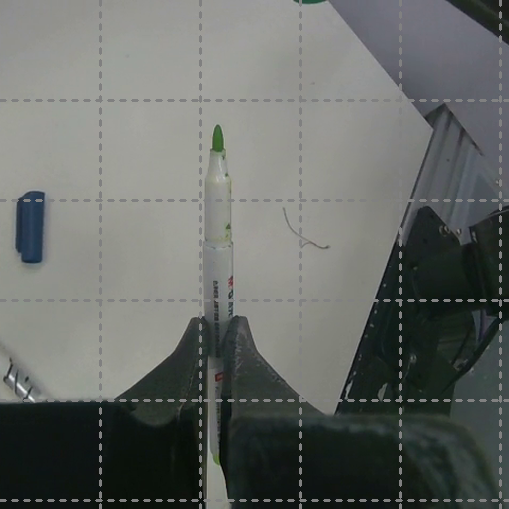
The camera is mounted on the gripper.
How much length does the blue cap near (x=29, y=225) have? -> 4.2 centimeters
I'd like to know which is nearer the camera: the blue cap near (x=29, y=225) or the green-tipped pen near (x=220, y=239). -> the green-tipped pen
